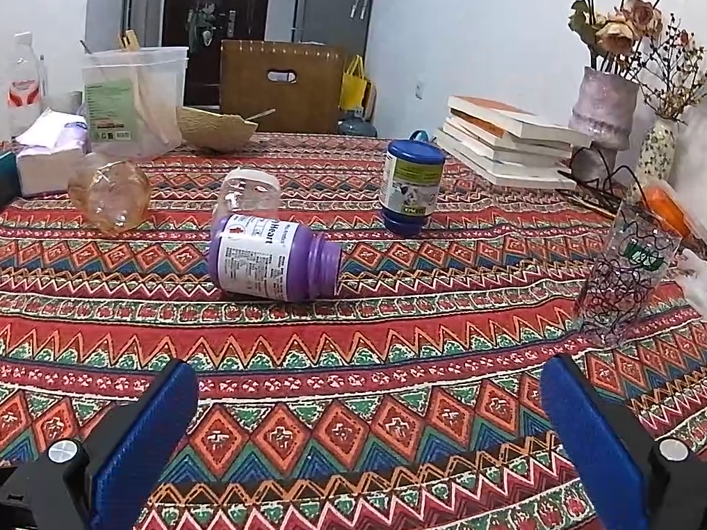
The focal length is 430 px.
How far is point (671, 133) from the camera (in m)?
0.626
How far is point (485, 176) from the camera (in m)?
0.711
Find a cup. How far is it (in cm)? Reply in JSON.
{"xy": [632, 264], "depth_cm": 28.8}
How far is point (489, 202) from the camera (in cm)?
59.0
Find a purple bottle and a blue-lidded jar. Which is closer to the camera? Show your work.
Purple bottle: pixel (265, 258), depth: about 30.7 cm
Blue-lidded jar: pixel (415, 163), depth: about 42.3 cm
Comparison: 30.7 < 42.3
Closer to the camera: purple bottle
